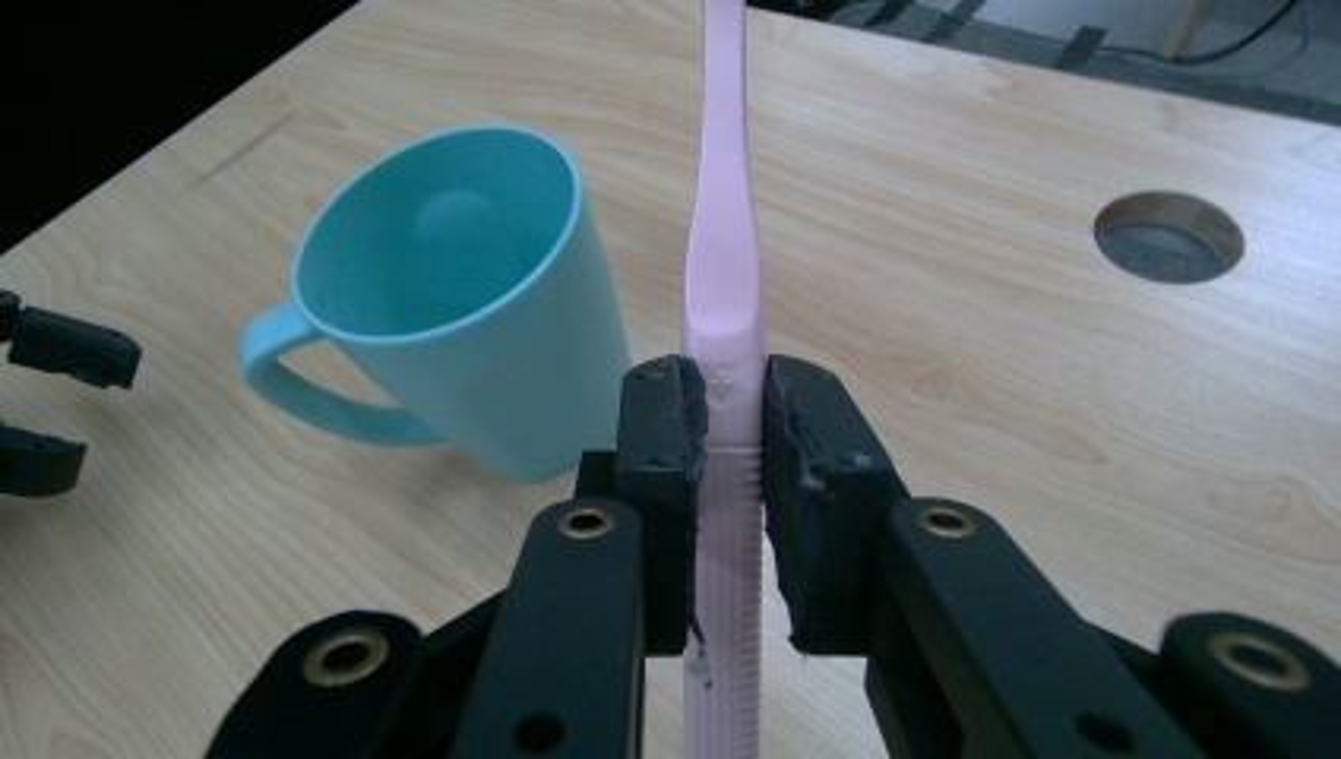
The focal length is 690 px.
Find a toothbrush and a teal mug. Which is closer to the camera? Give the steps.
Toothbrush: pixel (722, 279), depth ≈ 9.5 cm
Teal mug: pixel (453, 289), depth ≈ 25.9 cm
Depths: 9.5 < 25.9
Answer: toothbrush
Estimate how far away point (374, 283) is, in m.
0.231
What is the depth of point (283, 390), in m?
0.216
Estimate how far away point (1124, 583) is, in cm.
20.3
